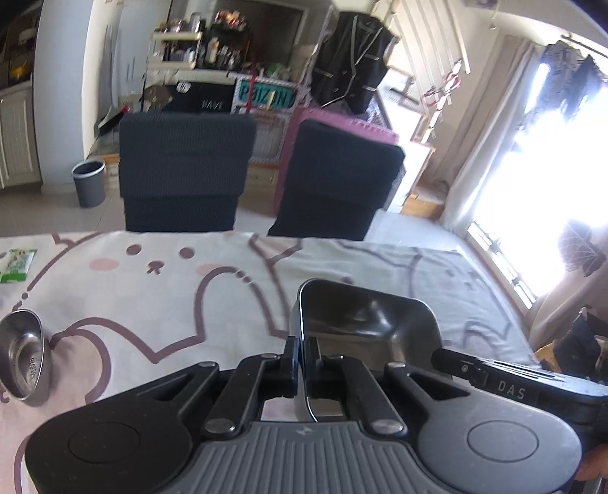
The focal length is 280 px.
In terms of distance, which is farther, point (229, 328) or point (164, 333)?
point (229, 328)

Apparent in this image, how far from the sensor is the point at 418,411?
66 mm

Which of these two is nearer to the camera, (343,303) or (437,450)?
(437,450)

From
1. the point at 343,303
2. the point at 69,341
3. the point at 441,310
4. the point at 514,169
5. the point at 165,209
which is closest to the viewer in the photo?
the point at 343,303

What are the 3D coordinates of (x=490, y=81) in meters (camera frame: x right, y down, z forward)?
(1.928, -2.023, 1.892)

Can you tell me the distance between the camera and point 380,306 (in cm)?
22.2

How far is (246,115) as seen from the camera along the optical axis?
27.13 inches

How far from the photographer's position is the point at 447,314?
48.0cm

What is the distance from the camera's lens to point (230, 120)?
659mm

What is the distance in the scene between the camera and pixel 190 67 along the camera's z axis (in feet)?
4.288

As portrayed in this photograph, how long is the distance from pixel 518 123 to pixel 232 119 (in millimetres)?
2744

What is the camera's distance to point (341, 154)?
0.858 meters

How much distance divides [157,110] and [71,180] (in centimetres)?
81.9

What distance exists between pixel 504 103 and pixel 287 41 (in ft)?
6.601

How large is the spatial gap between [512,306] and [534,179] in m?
1.221

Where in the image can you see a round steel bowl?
(23, 359)

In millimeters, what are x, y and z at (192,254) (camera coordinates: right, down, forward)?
(-171, -36, 413)

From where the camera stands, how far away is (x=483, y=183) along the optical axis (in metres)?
2.291
